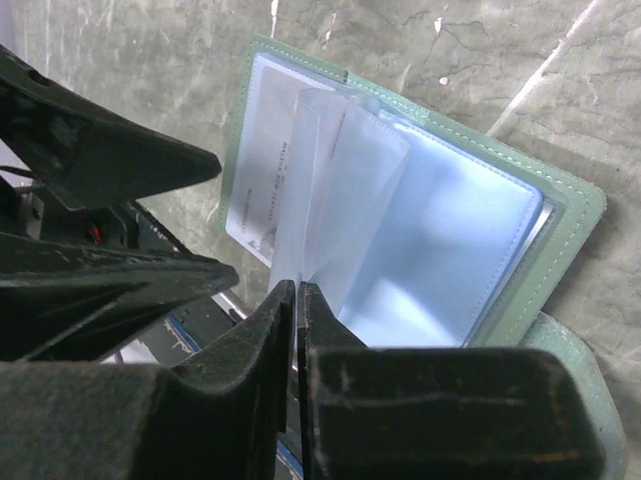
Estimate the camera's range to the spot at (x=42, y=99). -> approx. 6.3 in
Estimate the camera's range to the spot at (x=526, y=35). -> approx. 4.8 in
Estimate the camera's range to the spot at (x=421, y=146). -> approx. 5.6 in
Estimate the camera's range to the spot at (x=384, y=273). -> approx. 6.4 in
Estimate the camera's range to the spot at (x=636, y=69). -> approx. 4.2 in
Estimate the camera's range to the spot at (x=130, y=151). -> approx. 7.4 in
